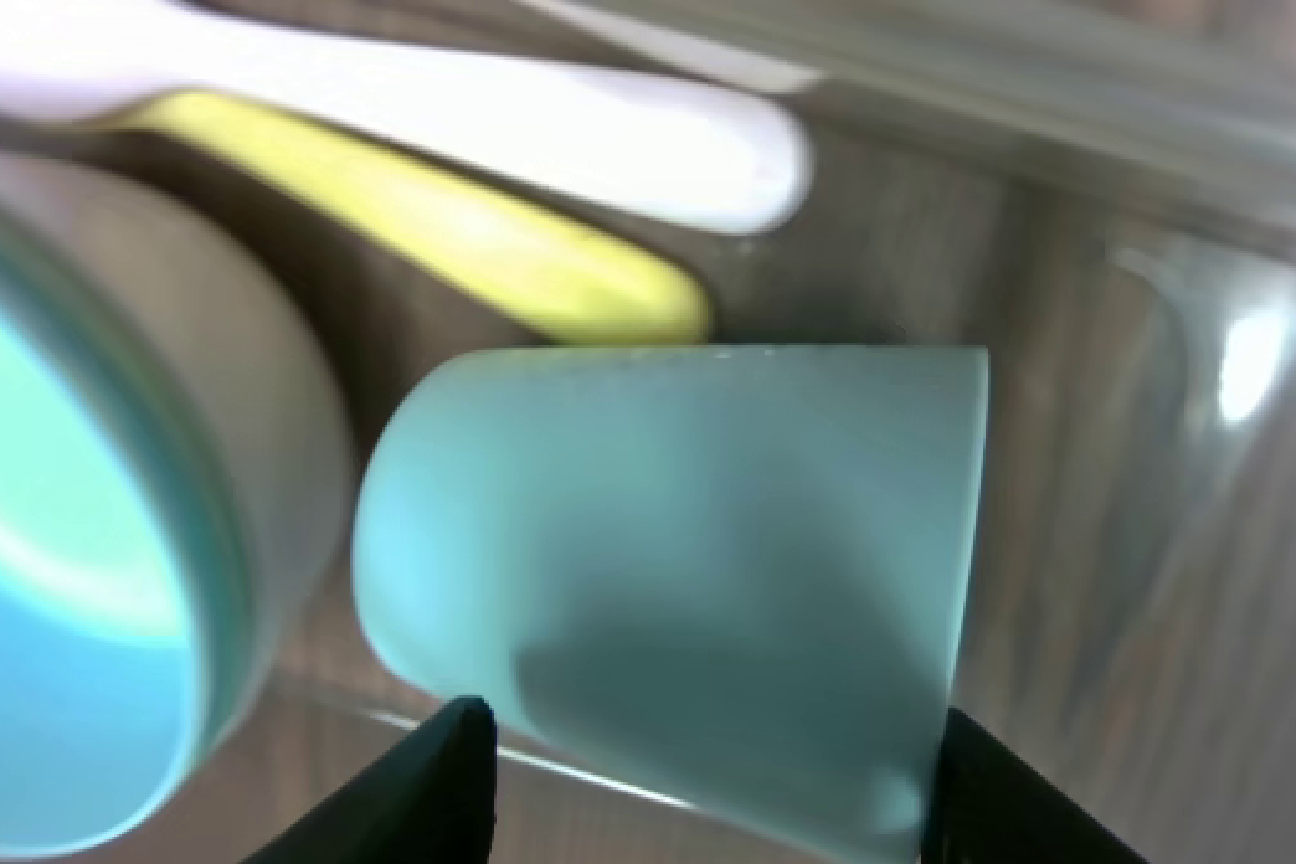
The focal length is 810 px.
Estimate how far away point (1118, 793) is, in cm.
18.1
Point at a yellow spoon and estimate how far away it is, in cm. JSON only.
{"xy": [562, 274], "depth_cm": 14.0}
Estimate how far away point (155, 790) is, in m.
0.13
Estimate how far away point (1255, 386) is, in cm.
13.9
